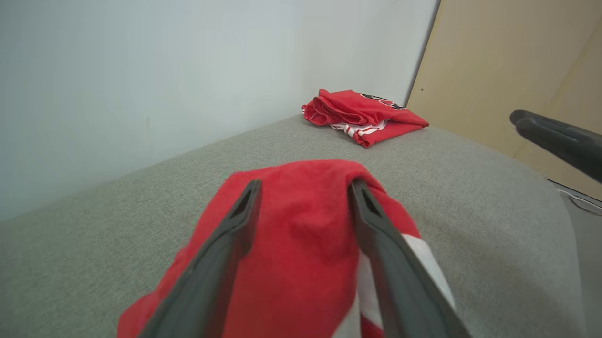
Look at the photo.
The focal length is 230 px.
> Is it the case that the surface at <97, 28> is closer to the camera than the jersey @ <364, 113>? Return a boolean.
True
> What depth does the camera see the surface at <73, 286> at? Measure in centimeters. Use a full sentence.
The distance between the lens and the surface at <73, 286> is 15.6 centimeters.
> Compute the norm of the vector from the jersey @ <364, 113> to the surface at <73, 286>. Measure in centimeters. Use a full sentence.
The jersey @ <364, 113> and the surface at <73, 286> sit about 42.8 centimeters from each other.
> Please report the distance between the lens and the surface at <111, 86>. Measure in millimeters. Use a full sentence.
The distance between the lens and the surface at <111, 86> is 340 millimeters.
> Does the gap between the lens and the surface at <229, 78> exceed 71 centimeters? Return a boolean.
False
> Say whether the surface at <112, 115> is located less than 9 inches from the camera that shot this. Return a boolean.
False
